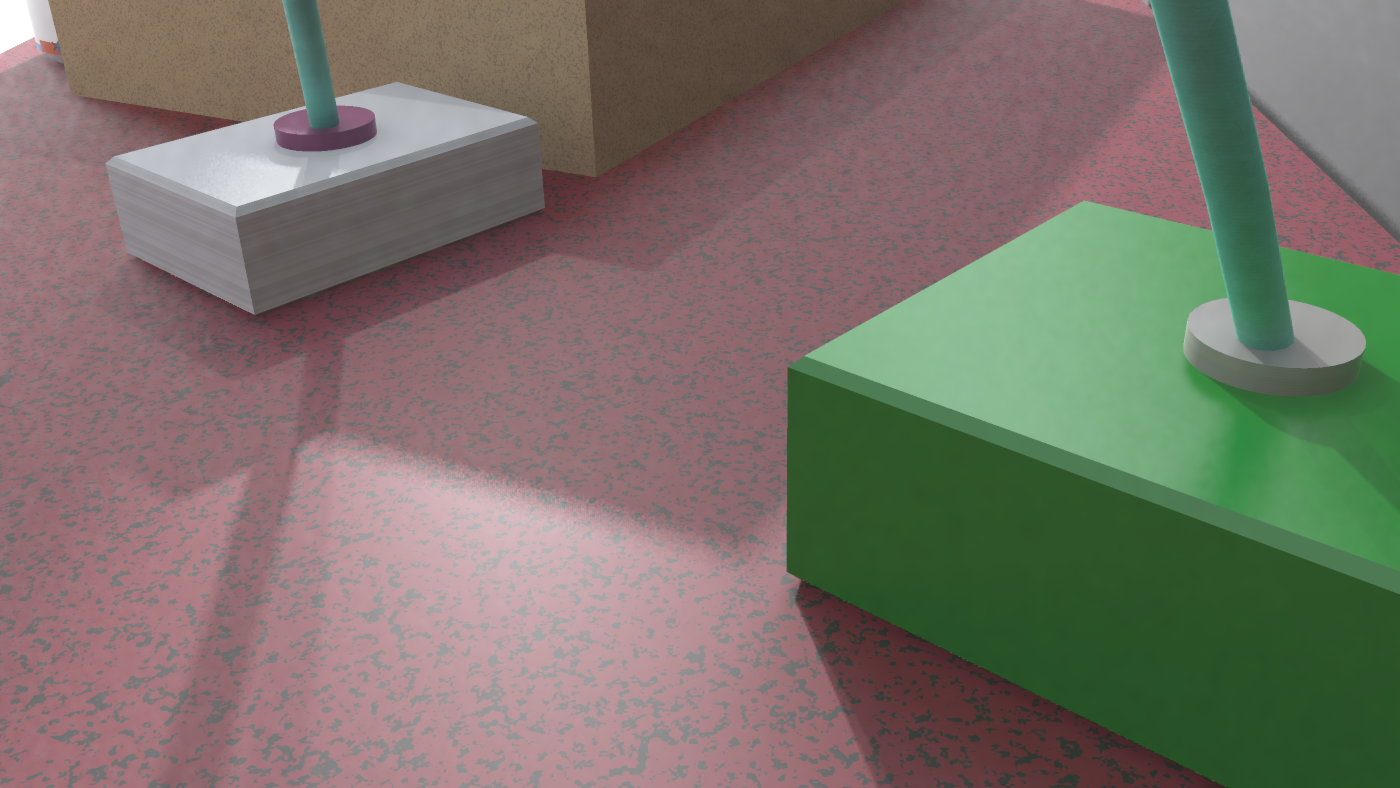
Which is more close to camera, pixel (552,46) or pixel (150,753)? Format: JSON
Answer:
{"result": "pixel (150,753)"}
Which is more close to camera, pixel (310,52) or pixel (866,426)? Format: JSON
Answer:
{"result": "pixel (866,426)"}
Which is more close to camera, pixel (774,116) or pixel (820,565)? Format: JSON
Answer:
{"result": "pixel (820,565)"}
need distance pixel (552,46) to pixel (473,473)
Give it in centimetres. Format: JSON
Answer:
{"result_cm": 20.3}
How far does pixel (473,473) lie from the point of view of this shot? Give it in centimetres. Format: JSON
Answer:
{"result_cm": 29.0}
